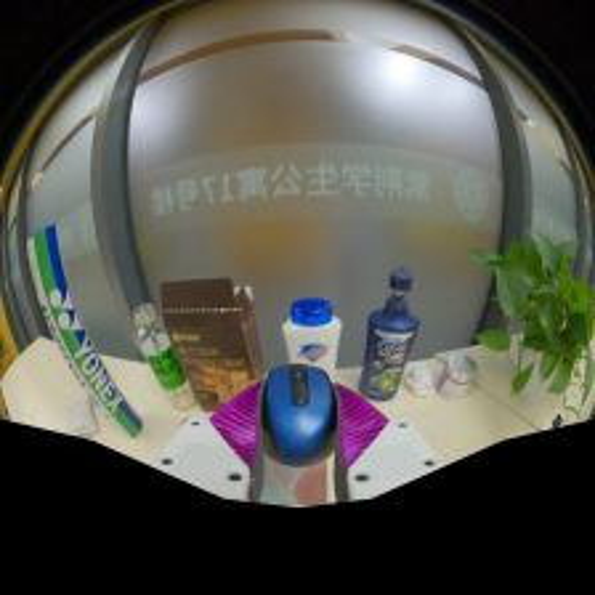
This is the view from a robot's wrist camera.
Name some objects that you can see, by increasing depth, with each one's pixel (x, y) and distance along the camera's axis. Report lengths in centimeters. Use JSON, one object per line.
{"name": "brown cardboard box", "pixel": [211, 325], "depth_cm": 27.8}
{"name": "white bottle blue cap", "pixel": [312, 312], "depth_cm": 29.5}
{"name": "dark blue pump bottle", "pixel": [391, 336], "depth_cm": 30.9}
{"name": "white tin can", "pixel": [458, 373], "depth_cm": 32.4}
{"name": "crumpled white paper", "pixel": [418, 378], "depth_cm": 37.5}

